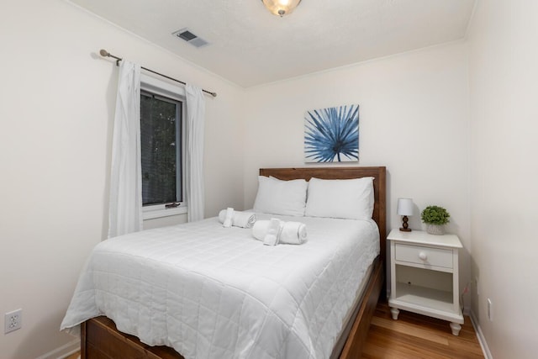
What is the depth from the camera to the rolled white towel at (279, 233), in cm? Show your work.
Opposite edges: (251, 232), (306, 232)
Actual span across the line of sight ~ 33.1 cm
Span in pixels = 306 - 251 = 55 px
Focal length ~ 260 px
Distance = focal length * actual span / span in pixels = 260 * 33.1 / 55 = 156.5 cm
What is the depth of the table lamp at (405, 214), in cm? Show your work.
Opposite edges: (405, 198), (405, 231)
Actual span across the line of sight ~ 30.8 cm
Span in pixels = 231 - 198 = 33 px
Distance = focal length * actual span / span in pixels = 260 * 30.8 / 33 = 242.7 cm
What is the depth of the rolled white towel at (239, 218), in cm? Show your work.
Opposite edges: (218, 216), (255, 220)
Actual span across the line of sight ~ 30.5 cm
Span in pixels = sqrt((255 - 218)**2 + (220 - 216)**2) = 37 px
Distance = focal length * actual span / span in pixels = 260 * 30.5 / 37 = 214.3 cm
